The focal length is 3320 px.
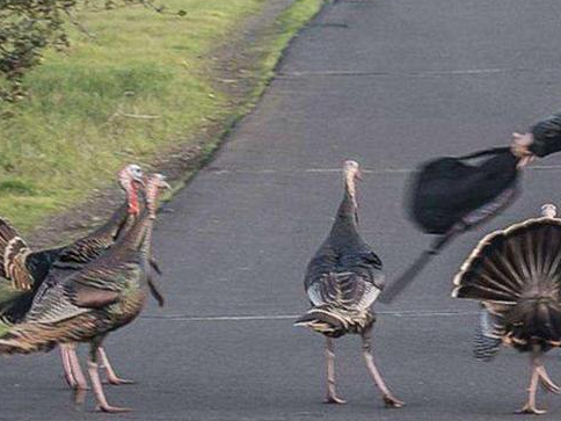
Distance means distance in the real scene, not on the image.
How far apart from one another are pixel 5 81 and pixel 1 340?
50.7 ft

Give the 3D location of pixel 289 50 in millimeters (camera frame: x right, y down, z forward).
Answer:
(97, -1781, 37006)

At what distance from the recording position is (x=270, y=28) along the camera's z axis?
40.3 m

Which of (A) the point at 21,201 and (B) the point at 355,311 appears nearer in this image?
(B) the point at 355,311

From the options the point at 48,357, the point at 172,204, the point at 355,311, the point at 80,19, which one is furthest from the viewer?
the point at 80,19

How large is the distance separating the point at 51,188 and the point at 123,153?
2265mm

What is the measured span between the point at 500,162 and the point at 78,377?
2.31 meters

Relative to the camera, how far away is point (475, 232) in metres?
22.8

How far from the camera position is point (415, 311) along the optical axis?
18710 mm

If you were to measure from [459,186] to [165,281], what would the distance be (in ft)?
14.9

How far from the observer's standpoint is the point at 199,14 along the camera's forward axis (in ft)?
134

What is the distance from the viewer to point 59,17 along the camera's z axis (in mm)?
28059

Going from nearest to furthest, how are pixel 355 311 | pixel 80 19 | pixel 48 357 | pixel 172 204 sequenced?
pixel 355 311
pixel 48 357
pixel 172 204
pixel 80 19

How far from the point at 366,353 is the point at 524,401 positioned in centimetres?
77

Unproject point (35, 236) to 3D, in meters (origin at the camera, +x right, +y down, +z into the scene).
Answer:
(-1.69, 0.18, 22.97)

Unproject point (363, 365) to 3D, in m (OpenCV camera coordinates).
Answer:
(0.41, 0.77, 16.56)

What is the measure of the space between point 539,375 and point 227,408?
1.42m

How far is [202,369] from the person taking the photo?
16.5 m

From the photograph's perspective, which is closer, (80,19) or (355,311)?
(355,311)

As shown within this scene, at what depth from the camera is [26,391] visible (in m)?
16.0

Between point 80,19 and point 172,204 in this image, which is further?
point 80,19

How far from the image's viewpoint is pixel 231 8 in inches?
1673

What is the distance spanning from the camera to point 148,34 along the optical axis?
126ft
